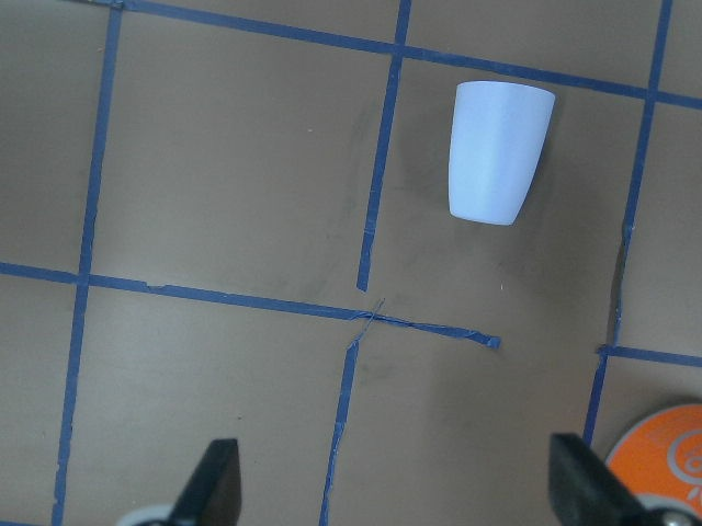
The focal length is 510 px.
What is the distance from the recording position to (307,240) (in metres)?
0.455

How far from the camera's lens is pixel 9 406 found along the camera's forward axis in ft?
1.477

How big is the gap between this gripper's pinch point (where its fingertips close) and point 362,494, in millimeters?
353

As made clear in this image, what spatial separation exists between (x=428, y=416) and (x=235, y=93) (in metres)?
0.339

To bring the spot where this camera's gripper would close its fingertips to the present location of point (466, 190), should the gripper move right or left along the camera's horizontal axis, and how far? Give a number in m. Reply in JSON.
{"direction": "right", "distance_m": 0.079}

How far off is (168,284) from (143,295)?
0.024 metres

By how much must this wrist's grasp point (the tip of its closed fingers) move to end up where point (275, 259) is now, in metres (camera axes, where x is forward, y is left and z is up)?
(0.294, 0.081, 0.063)

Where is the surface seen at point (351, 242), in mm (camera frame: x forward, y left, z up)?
(458, 1, 20)

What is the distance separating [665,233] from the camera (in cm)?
47.5

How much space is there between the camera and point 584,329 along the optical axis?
0.478 meters

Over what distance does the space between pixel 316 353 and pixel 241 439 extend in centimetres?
10.5

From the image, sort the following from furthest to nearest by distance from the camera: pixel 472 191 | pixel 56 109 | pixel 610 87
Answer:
1. pixel 610 87
2. pixel 56 109
3. pixel 472 191

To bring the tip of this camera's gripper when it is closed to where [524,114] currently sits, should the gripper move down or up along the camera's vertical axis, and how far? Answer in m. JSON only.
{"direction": "up", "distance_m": 0.172}

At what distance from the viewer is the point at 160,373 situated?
0.456 metres

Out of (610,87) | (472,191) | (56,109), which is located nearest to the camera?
(472,191)

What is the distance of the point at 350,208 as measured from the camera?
455 mm

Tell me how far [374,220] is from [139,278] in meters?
0.214

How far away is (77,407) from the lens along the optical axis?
0.454m

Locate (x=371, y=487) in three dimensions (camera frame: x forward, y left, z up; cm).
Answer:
(47.6, -1.8, -20.8)

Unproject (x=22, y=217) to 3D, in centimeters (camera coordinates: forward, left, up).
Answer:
(43.8, 28.5, 4.1)

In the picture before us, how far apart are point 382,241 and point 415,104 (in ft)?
0.410

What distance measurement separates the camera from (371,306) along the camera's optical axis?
18.24 inches

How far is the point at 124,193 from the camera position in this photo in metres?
0.442

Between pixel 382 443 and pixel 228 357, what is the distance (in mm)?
162

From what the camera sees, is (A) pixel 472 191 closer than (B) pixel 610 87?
Yes
